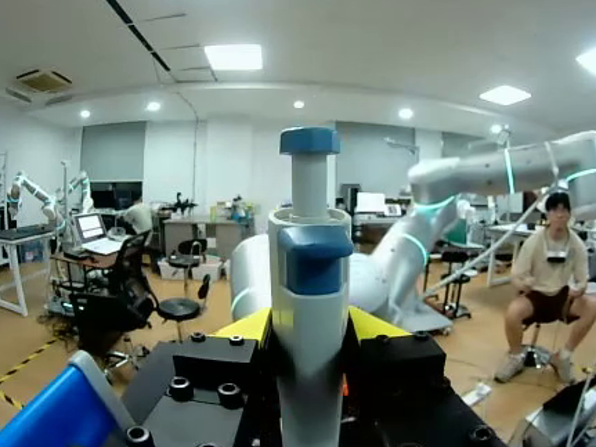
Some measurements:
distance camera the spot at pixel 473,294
3.03 m

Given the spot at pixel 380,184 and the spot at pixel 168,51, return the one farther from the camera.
the spot at pixel 380,184

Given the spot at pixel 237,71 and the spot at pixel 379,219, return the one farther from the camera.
the spot at pixel 379,219

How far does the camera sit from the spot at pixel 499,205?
4.55 m

